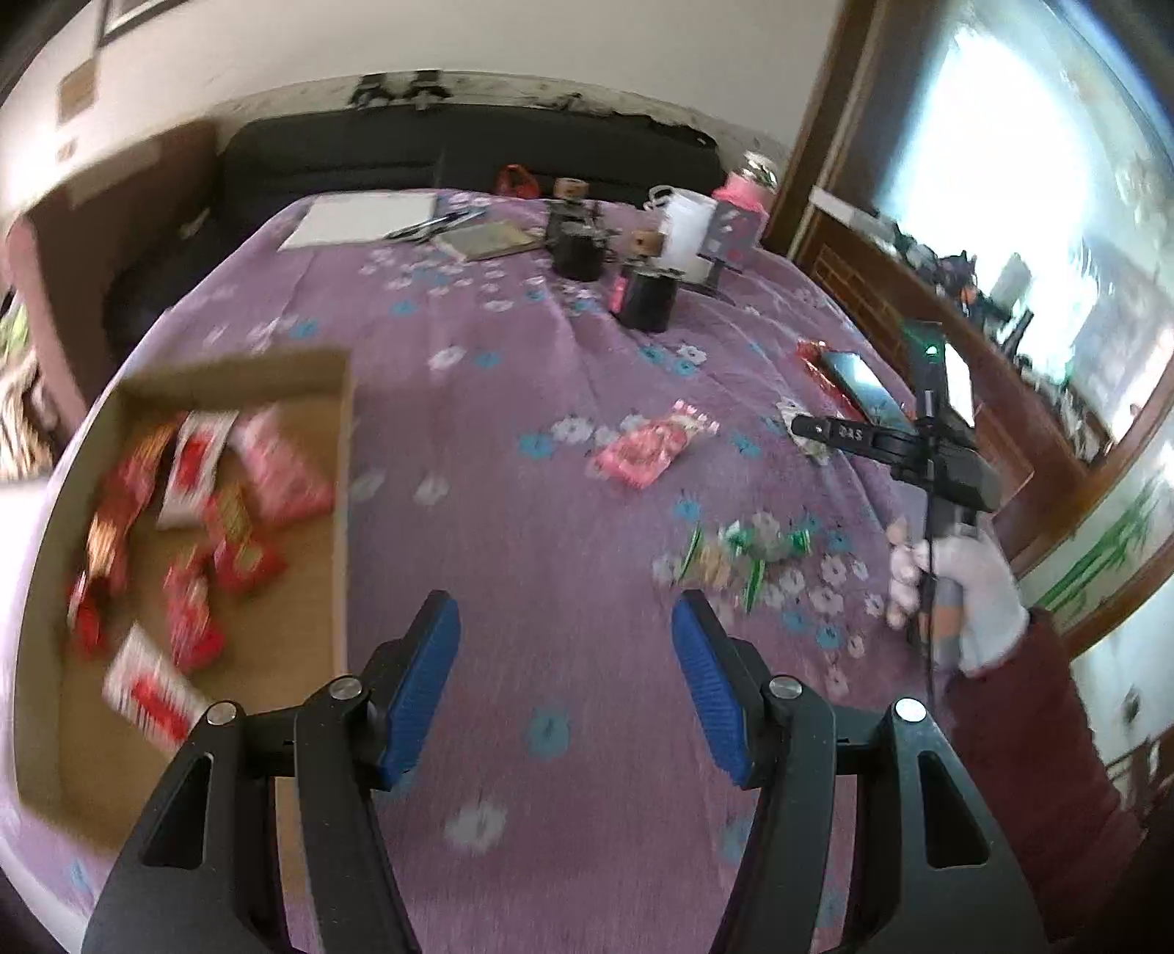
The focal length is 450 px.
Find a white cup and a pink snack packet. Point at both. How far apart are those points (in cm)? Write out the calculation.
White cup: pixel (686, 231), depth ≈ 46.1 cm
Pink snack packet: pixel (646, 452), depth ≈ 29.4 cm
Gap across the image ≈ 28.9 cm
Depth gap = 46.1 - 29.4 = 16.7 cm
Total distance = √(gap across the image² + depth gap²) = √(28.9² + 16.7²) = 33.4 cm
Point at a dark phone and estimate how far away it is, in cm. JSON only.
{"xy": [866, 386], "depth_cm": 43.0}
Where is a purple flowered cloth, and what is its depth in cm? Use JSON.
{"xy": [513, 456], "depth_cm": 27.9}
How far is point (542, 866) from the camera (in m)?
0.14
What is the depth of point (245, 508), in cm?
19.9
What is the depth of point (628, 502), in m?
0.27
